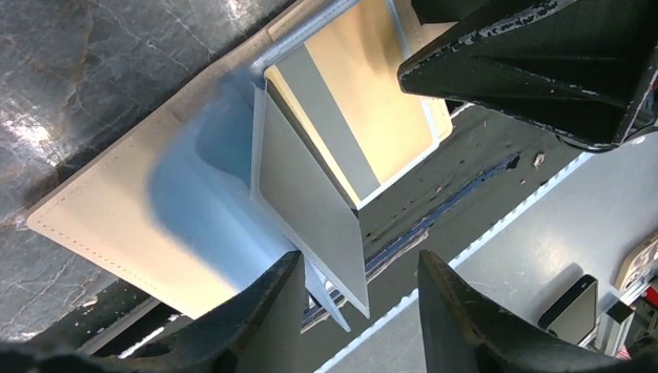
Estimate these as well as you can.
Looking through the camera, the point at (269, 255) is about 21.4 cm away.
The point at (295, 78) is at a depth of 17.1 cm.
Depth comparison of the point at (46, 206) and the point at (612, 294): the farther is the point at (612, 294).
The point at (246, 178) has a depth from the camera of 18.8 cm.
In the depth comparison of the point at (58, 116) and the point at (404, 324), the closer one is the point at (58, 116).
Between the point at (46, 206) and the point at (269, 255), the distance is 9.0 cm.
